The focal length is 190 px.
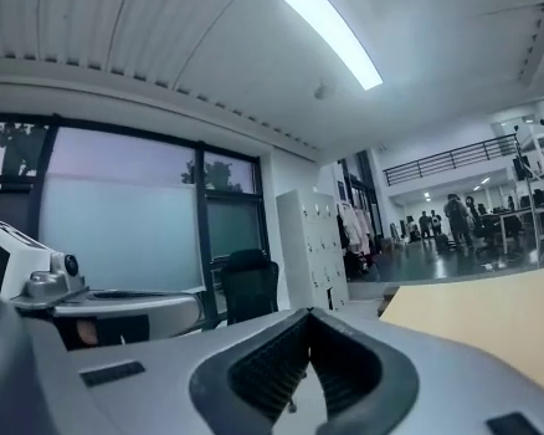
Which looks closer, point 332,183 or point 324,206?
point 324,206

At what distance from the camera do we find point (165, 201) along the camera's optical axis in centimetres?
194.2

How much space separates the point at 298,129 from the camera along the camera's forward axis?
104.02 inches

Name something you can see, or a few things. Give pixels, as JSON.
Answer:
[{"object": "tabletop", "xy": [535, 331]}]

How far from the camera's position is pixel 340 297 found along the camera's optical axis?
2.45m

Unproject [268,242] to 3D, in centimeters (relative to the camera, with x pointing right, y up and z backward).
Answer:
(-4.8, -35.6, -263.3)

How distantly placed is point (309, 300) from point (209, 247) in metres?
1.31

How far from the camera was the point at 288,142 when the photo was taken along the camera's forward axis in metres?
2.83

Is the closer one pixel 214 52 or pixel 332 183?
pixel 214 52

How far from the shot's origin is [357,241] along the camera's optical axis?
10.604 ft

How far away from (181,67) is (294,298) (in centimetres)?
278.1

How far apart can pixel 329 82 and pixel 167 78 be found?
165.5cm

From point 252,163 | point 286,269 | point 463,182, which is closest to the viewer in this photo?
point 286,269

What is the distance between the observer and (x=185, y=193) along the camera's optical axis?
210.4 centimetres

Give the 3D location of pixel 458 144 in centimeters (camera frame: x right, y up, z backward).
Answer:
(483.6, 198.7, -326.6)

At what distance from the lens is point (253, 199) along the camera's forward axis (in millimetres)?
2670

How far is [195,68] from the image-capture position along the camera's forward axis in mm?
1471

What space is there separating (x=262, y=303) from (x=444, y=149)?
5.69m
